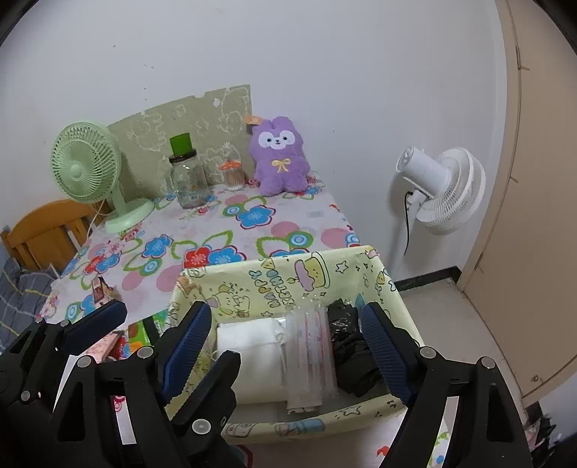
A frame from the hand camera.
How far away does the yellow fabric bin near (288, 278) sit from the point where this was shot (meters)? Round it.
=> 0.22m
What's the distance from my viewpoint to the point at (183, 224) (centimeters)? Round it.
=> 49cm
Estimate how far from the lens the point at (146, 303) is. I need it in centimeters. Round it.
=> 30cm
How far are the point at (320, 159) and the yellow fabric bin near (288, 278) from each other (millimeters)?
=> 536mm
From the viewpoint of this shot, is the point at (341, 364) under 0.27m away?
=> yes
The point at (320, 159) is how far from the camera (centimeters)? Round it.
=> 68cm
